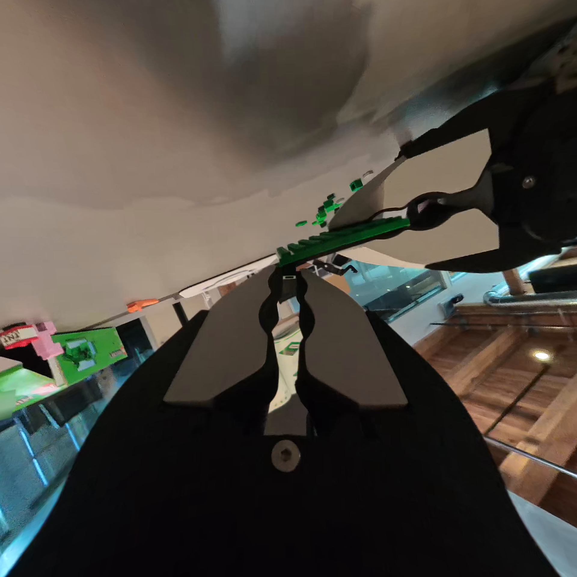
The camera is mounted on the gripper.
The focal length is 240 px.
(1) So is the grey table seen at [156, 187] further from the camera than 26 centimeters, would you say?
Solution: No
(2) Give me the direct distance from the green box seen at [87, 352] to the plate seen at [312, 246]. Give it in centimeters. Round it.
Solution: 47 centimeters
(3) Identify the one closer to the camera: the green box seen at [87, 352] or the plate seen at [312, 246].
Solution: The plate
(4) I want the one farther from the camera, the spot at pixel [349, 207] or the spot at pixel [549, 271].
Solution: The spot at pixel [549, 271]
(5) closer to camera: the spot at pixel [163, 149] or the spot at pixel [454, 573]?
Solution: The spot at pixel [454, 573]
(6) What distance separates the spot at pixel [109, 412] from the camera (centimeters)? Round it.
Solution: 6 centimeters
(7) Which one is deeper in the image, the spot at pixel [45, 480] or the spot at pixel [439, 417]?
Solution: The spot at pixel [45, 480]
